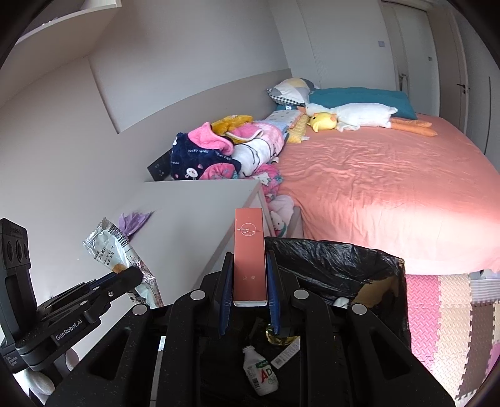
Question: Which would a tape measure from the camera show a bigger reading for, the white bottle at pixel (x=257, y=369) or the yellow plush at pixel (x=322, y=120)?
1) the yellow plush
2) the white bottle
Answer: 1) the yellow plush

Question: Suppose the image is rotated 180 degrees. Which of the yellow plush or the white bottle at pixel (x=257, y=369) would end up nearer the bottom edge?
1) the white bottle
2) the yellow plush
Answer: 2) the yellow plush

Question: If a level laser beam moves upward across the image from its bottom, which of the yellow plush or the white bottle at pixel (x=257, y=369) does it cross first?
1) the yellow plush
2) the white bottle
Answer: 2) the white bottle

